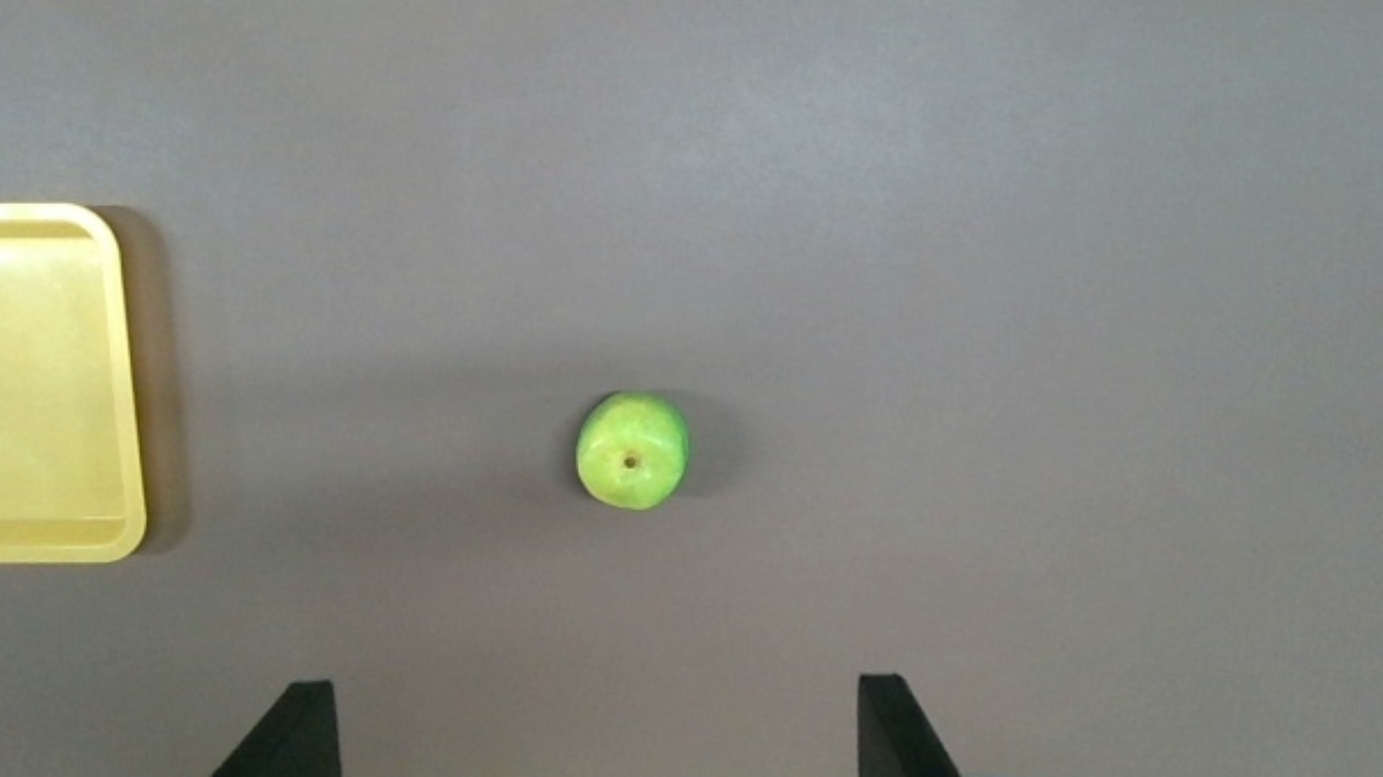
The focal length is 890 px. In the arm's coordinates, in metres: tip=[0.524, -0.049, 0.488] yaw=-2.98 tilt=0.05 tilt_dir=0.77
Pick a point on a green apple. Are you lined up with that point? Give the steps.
Green apple: pixel (634, 435)
Spot straight below the gripper: (664, 354)
Offset right in the picture: about -0.020 m
Offset up in the picture: about -0.046 m
Picture right, in the arm's axes = (cos(yaw), sin(yaw)) = (cos(-2.98), sin(-2.98)) = (-0.987, -0.161)
Picture up, in the arm's axes = (-sin(yaw), cos(yaw)) = (0.161, -0.987)
Move = offset right * picture right + offset up * picture up = -0.020 * (-0.987, -0.161) + (-0.046) * (0.161, -0.987) = (0.012, 0.049) m
Target = tip + move = (0.524, -0.049) + (0.012, 0.049) = (0.536, 0.000) m
Distance to move = sqrt(0.012^2 + 0.049^2) = 0.050 m
Lined up (within 0.02 m)? 0.050 >= 0.02, so no
